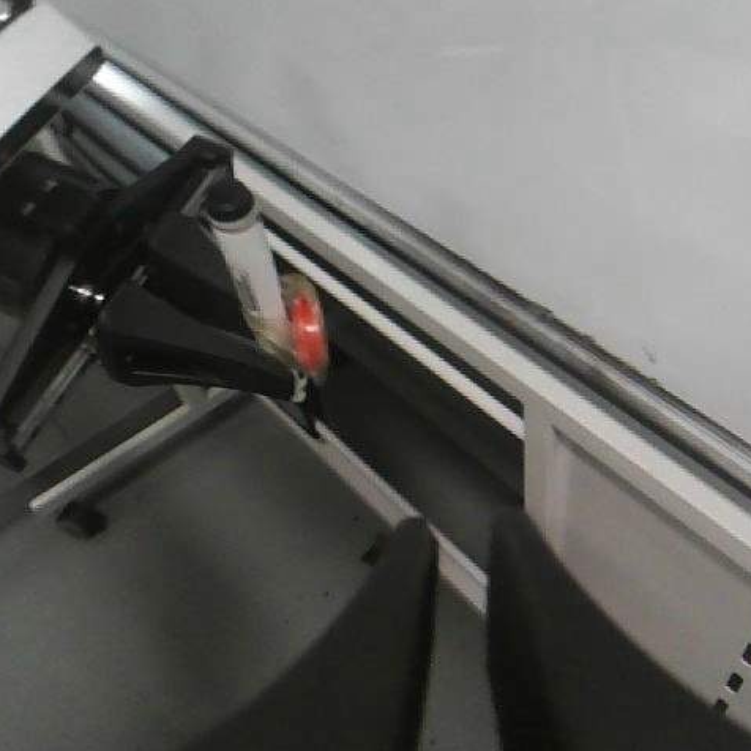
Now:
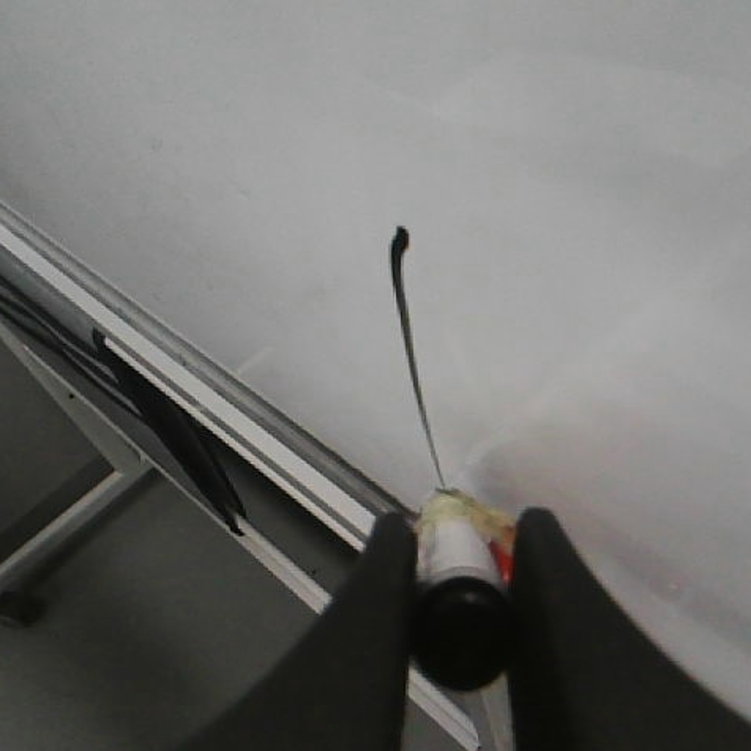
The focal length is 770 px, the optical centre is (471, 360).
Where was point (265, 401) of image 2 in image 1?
[412, 231]
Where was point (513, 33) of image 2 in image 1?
out of view
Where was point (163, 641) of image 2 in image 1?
[212, 562]
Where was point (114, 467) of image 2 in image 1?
[183, 401]
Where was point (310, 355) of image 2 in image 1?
[476, 160]
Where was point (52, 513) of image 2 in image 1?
[125, 435]
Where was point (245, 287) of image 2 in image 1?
[436, 102]
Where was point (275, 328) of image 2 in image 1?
[451, 140]
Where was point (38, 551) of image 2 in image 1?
[107, 468]
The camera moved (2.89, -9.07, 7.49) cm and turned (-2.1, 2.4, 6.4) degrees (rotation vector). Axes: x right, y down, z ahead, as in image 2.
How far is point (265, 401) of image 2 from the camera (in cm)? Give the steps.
Match in image 1: (412, 231)
Lens distortion: small
Corrected for the turn = (412, 231) rotated by (2.1, -2.4, -6.4) degrees = (363, 210)
Disparity in y = 210 − 401 = -191 px
Pixels from centre = 210 − 360 = -150 px
Depth = (focal length × move down − pixels from centre × move ahead) / disparity = (770 × (-9.07) − (-150) × 7.49) / (-191) = (-6983.9 − (-1123.5)) / (-191) = -5860.4 / (-191) = 30.7 cm
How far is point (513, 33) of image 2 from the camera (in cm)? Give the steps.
Match in image 1: out of view, so can't triangulate
Estimated depth ≈ 10.1 cm
